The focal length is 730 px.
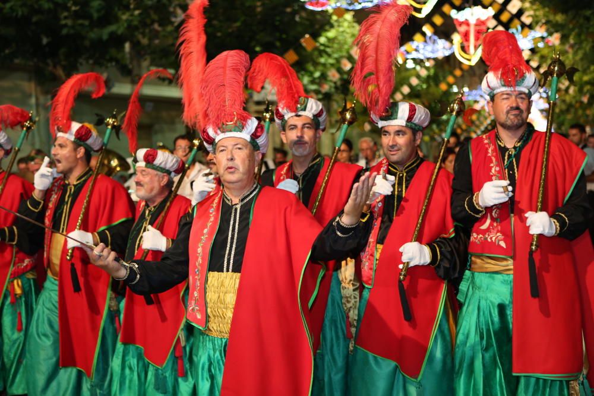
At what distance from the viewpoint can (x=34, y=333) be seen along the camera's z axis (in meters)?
6.13

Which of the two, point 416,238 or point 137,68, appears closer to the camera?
point 416,238

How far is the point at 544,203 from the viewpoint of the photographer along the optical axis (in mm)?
4566

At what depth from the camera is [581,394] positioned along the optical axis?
4562 mm

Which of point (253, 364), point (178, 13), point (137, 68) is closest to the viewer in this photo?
point (253, 364)

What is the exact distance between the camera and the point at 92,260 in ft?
13.2

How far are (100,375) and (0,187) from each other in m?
2.12

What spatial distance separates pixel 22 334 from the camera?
668 cm

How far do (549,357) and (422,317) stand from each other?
85 centimetres

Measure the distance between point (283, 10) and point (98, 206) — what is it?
5.56 metres

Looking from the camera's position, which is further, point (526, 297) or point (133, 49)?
point (133, 49)

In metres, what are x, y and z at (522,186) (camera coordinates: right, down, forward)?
(1.43, -0.08, 4.61)

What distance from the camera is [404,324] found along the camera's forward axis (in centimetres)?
492

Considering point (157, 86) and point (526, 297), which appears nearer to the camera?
point (526, 297)

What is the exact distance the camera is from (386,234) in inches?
201

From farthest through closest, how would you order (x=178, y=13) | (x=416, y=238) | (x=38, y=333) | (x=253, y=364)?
(x=178, y=13) > (x=38, y=333) > (x=416, y=238) > (x=253, y=364)

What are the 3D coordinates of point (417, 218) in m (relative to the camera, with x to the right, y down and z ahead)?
(0.83, 0.14, 5.00)

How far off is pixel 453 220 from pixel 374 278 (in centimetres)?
67

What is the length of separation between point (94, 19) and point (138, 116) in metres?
4.41

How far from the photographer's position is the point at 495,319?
4.64 meters

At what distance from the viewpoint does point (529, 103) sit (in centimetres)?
478

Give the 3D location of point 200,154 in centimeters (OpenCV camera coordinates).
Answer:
(-191, -87, 1438)

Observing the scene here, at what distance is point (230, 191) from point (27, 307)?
138 inches
